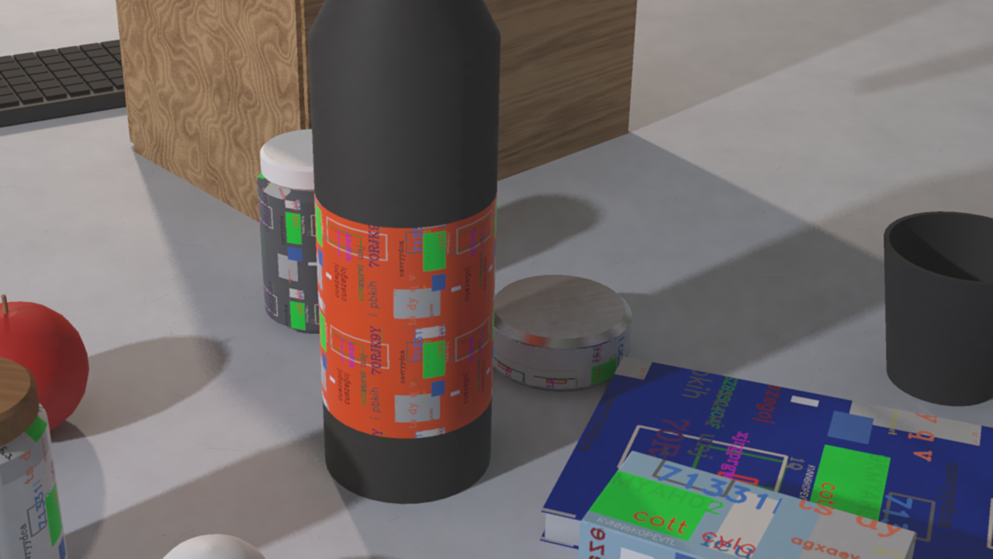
What distance is the can at <559, 332> from the camera at? (in cm) A rough figure will do. Number only.
83
Depth to the cup at <940, 307>, please. (in cm) A rough figure will do. Number only.
80
camera to the spot at <264, 288> distance pls
(in cm) A rough figure will do. Number only.
90
